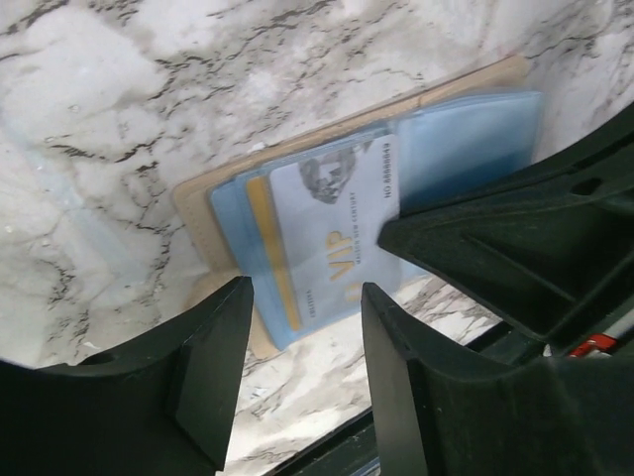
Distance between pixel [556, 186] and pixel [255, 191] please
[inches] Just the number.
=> 4.3
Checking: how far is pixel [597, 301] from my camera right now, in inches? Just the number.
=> 5.6
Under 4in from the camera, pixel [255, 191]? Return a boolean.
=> false
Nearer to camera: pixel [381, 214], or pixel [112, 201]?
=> pixel [112, 201]
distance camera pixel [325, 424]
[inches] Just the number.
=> 10.6
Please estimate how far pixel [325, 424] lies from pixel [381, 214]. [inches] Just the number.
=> 6.8
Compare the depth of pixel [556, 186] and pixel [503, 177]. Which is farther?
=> pixel [503, 177]
